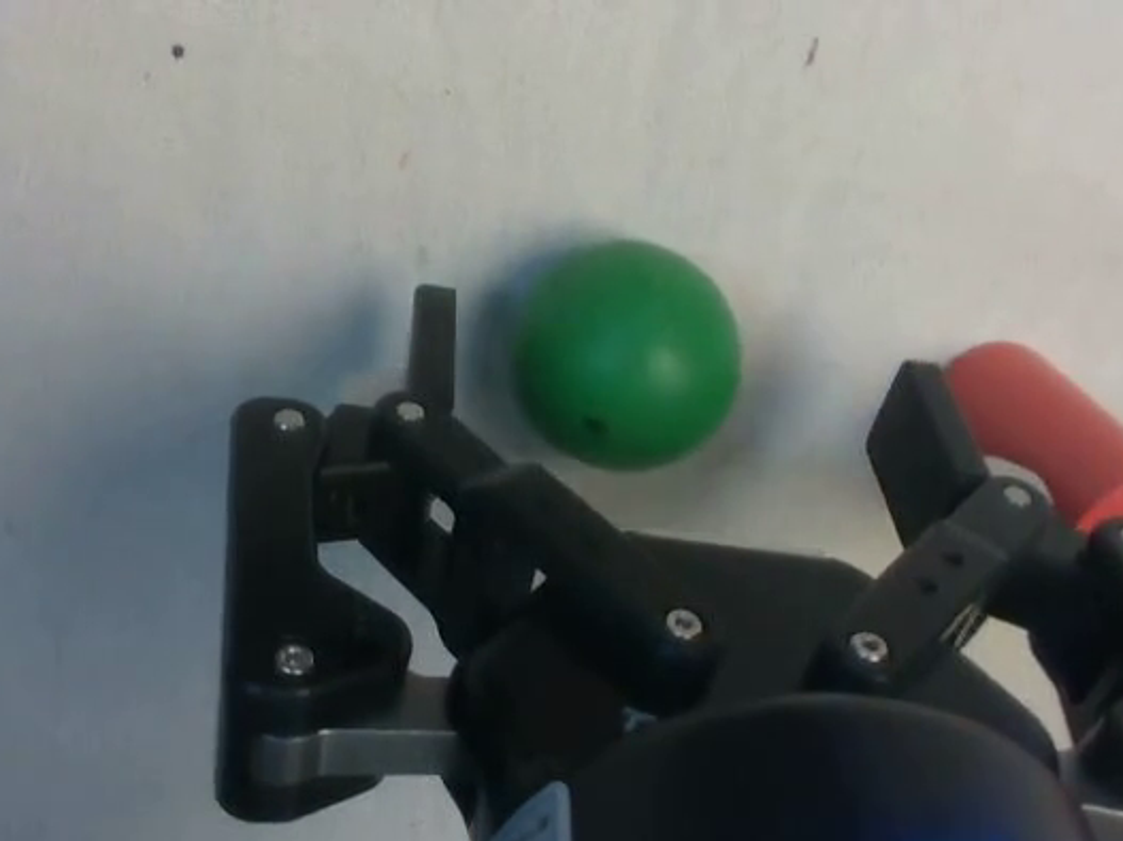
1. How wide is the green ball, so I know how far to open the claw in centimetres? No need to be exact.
That'd be about 4 centimetres.
